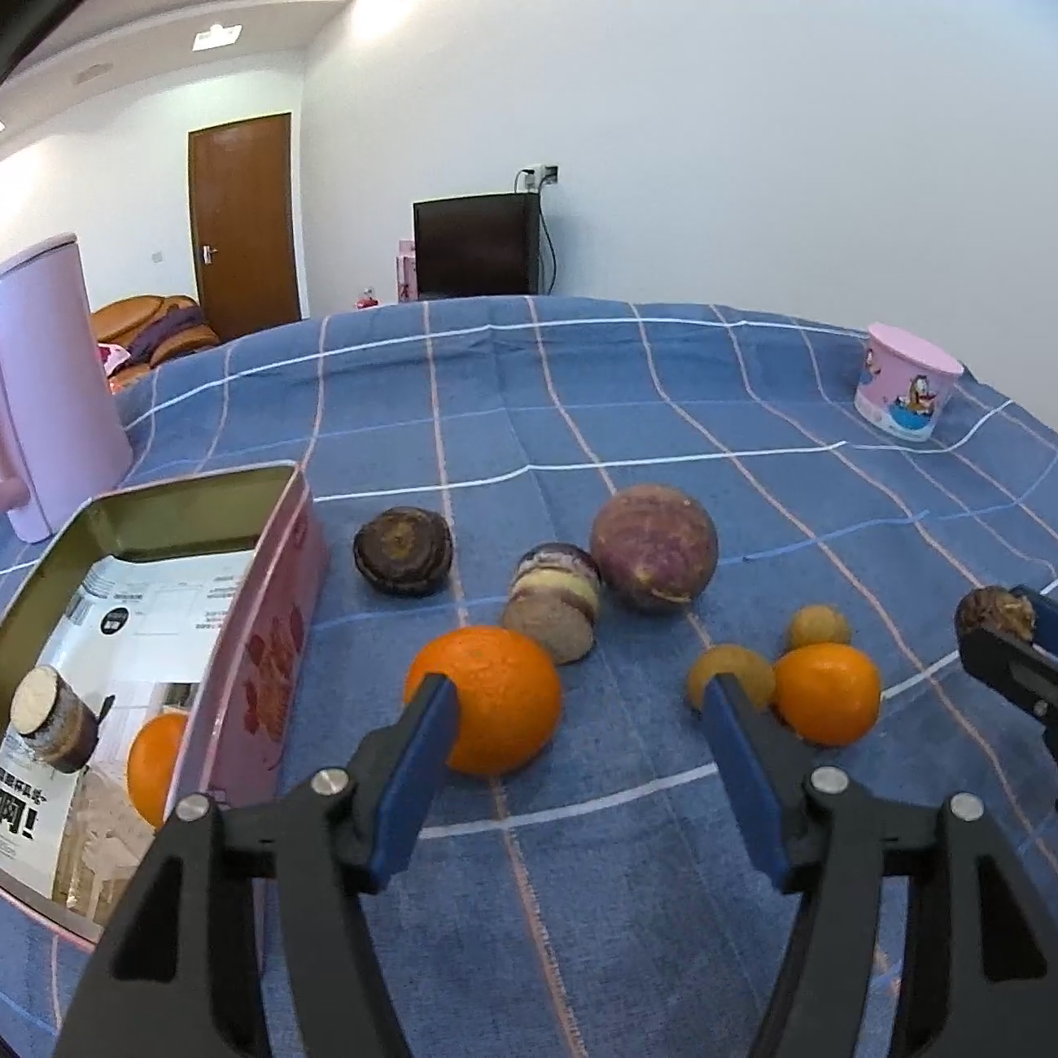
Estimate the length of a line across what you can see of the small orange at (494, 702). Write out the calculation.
Physical size ≈ 4.3 cm
Opposite edges: (446, 634), (532, 757)
Apparent size = √((532 − 446)² + (757 − 634)²) = 150 px
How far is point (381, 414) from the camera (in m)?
0.33
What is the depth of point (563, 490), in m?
0.26
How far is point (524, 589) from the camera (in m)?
0.17
